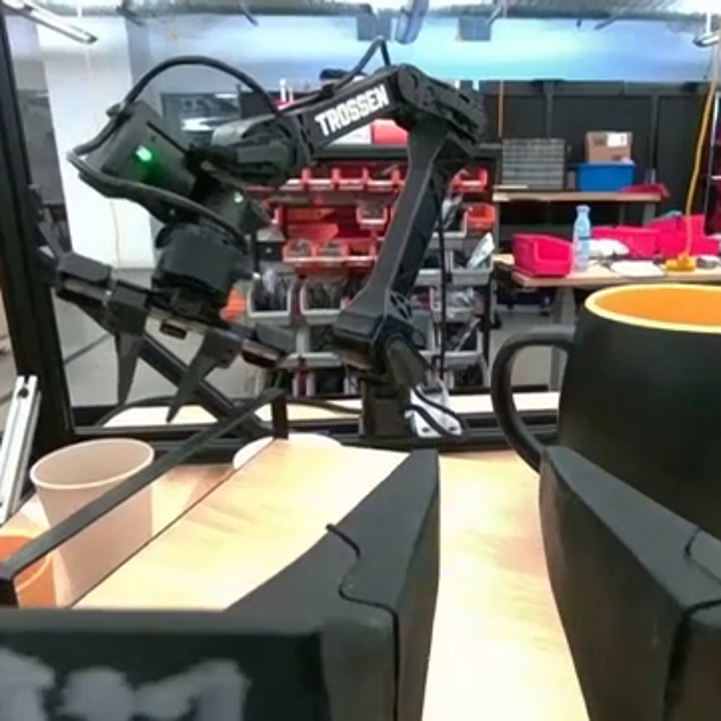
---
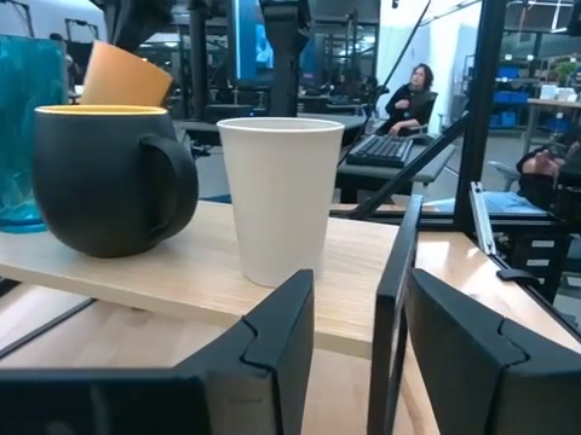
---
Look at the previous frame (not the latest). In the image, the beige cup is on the left.
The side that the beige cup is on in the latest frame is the left.
